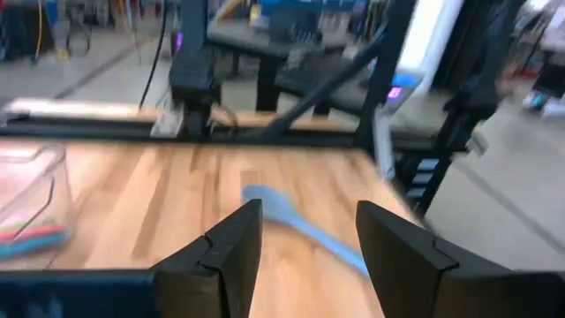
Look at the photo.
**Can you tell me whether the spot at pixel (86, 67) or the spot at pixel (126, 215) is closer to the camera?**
the spot at pixel (126, 215)

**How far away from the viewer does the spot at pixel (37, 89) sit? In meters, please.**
2.65 m

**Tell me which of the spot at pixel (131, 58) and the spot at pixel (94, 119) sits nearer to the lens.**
the spot at pixel (94, 119)

